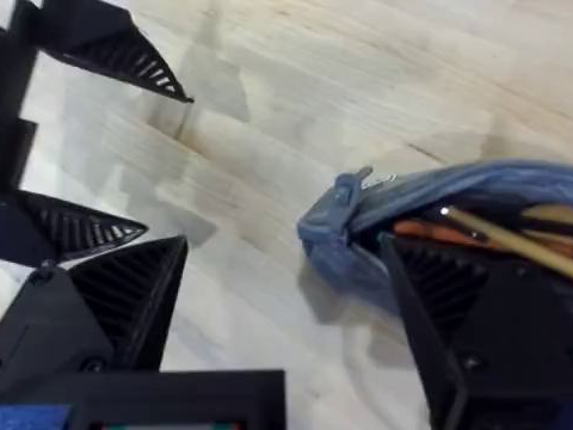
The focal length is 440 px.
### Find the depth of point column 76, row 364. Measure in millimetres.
109 mm.

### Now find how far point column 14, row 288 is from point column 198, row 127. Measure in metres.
0.290 m.

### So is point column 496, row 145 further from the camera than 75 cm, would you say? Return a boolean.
False

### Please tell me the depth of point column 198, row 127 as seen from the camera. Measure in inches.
16.0 in.

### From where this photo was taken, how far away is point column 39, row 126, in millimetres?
479 mm.

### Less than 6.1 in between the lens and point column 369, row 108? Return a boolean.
False

